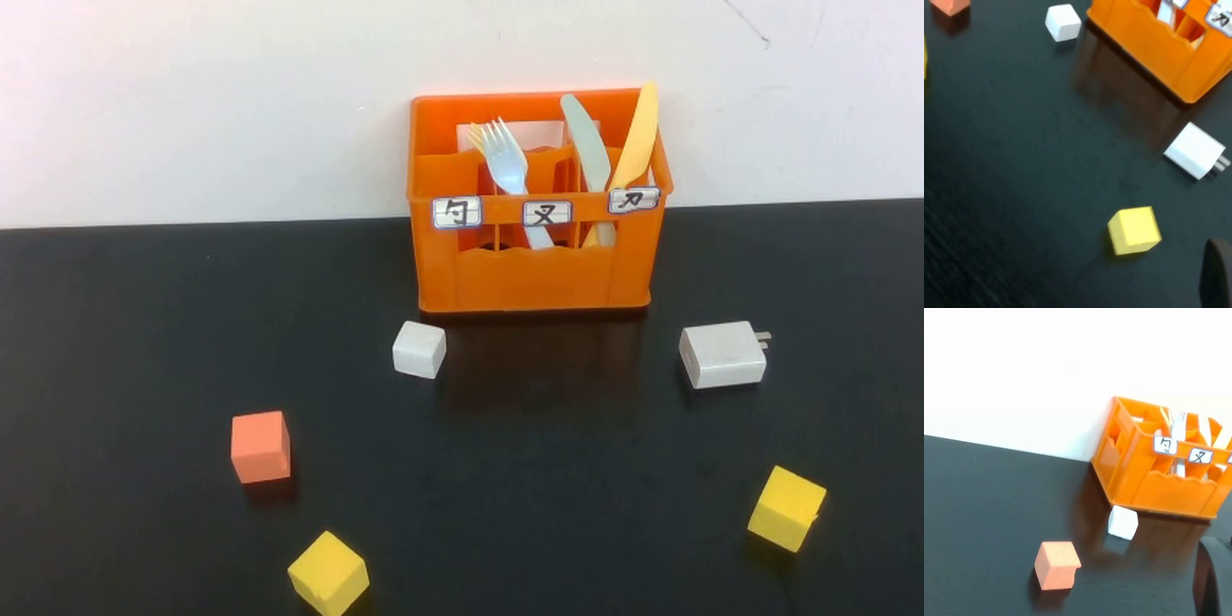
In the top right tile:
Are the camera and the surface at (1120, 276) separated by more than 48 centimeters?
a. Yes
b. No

b

